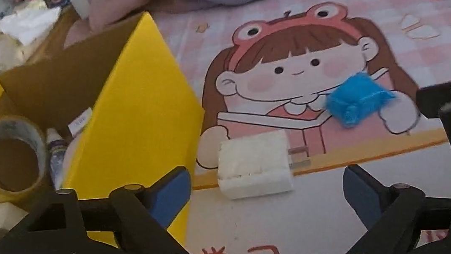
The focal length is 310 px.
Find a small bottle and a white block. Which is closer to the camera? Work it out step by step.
Small bottle: at (56, 143), depth: about 27.2 cm
White block: at (252, 164), depth: about 20.8 cm
Comparison: 20.8 < 27.2
Closer: white block
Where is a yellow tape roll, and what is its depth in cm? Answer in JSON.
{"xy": [14, 151], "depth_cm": 26.5}
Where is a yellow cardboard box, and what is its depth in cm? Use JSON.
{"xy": [142, 130], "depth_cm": 18.6}
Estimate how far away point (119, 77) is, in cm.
17.1
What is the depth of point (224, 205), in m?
0.222
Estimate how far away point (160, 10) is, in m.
0.471
